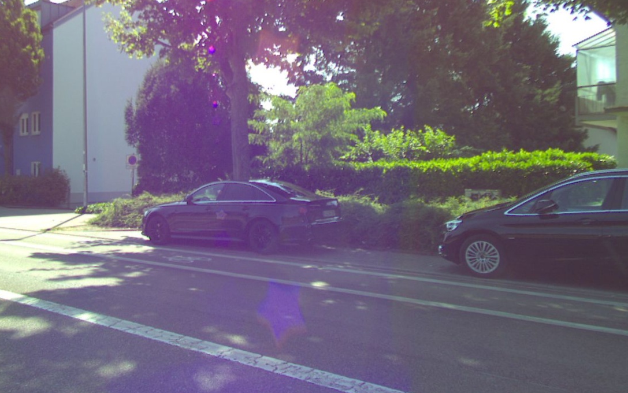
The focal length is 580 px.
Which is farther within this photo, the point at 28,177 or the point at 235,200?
the point at 28,177

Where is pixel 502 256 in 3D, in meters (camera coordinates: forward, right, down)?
(9.22, 2.71, 0.83)

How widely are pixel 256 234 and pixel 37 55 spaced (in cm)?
2069

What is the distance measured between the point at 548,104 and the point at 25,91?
105ft

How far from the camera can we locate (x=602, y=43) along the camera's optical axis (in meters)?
20.4

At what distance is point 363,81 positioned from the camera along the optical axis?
99.6ft

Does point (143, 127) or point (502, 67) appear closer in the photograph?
point (143, 127)

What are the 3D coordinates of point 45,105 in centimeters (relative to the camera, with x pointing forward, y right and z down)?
(2882, -1428, -470)

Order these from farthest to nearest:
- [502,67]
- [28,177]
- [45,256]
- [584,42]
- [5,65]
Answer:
[502,67]
[28,177]
[5,65]
[584,42]
[45,256]

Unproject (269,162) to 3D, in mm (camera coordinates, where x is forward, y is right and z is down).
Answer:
(19343, -1514, -1120)

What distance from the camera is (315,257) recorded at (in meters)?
11.2

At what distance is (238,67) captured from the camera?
621 inches

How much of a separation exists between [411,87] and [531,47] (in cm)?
1599

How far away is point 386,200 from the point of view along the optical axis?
56.4ft

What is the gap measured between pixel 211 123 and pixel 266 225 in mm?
10121

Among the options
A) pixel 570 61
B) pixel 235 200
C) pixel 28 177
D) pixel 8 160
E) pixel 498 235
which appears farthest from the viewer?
pixel 570 61

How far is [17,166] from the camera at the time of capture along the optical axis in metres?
30.5

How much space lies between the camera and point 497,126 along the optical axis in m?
36.5

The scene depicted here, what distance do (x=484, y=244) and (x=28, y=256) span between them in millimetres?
7880

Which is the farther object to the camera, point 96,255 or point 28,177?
point 28,177

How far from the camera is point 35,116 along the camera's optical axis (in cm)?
2952

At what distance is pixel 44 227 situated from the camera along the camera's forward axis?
17.1 metres

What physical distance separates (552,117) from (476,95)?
861 centimetres
